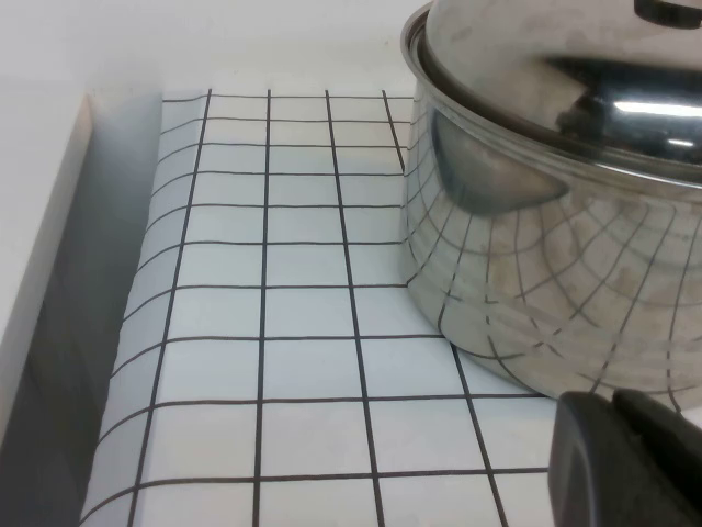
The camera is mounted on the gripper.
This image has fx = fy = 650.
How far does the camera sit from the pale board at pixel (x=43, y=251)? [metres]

0.394 m

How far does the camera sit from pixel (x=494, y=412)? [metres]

0.304 m

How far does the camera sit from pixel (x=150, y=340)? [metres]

0.334 m

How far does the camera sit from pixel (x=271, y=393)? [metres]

0.306 m

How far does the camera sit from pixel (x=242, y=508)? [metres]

0.261 m

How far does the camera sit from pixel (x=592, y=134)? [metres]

0.232 m

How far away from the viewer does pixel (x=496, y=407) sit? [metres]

0.305 m

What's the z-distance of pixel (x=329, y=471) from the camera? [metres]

0.275 m

